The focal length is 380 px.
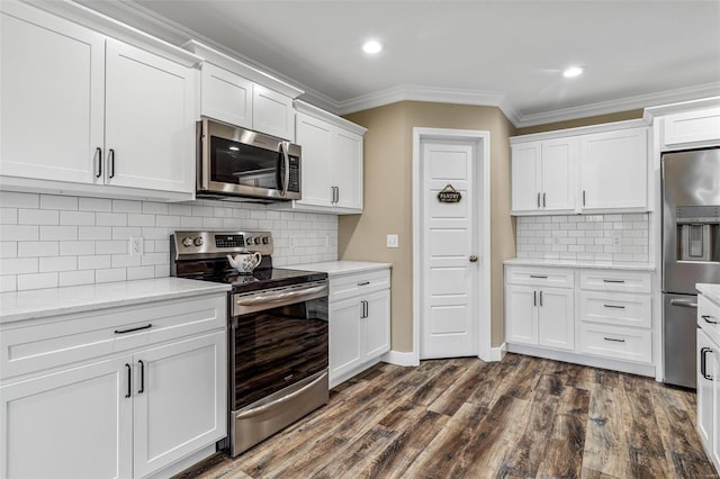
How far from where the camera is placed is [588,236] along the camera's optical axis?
404 cm

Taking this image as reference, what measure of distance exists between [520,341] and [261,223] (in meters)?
2.77

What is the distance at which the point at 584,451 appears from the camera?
2.15 metres

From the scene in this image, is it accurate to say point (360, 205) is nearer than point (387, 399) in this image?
No

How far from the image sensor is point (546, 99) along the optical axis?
3846mm

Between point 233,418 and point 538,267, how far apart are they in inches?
119

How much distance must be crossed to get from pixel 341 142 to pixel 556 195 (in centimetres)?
226

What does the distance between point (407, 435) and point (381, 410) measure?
0.35 metres

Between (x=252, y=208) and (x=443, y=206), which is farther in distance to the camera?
(x=443, y=206)

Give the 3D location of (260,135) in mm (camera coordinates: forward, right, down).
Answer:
(2578, -670, -700)

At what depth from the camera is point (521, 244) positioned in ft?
14.4

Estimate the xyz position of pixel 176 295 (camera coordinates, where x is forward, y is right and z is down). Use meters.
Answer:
(1.83, -0.88, 0.27)

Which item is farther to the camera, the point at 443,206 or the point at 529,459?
the point at 443,206

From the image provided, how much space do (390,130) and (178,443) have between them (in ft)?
9.72

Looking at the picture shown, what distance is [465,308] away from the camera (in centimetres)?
377

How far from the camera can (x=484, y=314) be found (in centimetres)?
371

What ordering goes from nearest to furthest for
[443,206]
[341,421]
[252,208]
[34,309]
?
[34,309]
[341,421]
[252,208]
[443,206]

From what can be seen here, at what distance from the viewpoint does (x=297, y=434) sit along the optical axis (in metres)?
2.33

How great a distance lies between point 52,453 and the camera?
57.5 inches

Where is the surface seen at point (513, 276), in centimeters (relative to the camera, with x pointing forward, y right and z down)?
(387, 155, 37)

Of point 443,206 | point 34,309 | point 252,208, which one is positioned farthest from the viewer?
point 443,206

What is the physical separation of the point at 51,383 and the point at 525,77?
3755mm

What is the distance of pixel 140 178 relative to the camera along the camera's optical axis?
202cm
